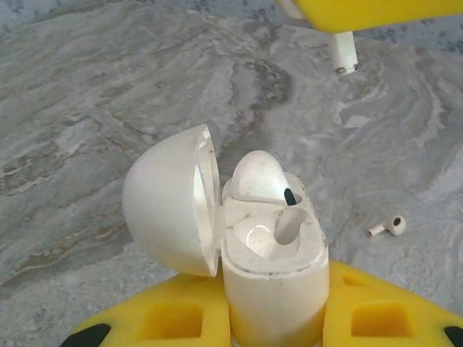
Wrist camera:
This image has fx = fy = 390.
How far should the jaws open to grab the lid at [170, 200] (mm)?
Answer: 18
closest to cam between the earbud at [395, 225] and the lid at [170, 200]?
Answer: lid
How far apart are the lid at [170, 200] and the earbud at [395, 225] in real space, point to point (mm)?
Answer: 276
